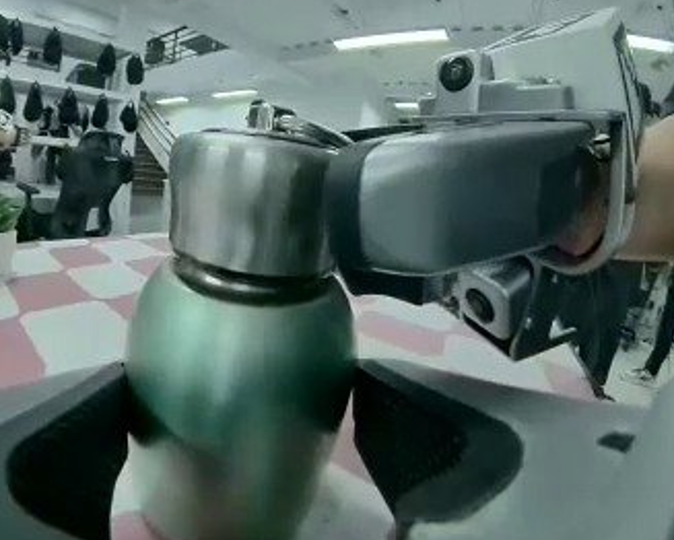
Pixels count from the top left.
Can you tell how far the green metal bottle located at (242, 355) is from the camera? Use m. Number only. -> 0.077
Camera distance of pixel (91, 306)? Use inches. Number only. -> 8.2
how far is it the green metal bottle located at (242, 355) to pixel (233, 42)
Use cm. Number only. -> 434.8
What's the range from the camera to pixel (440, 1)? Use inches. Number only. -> 95.9
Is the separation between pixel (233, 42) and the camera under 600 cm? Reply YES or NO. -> YES.
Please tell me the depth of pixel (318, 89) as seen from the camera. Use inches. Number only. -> 182.1
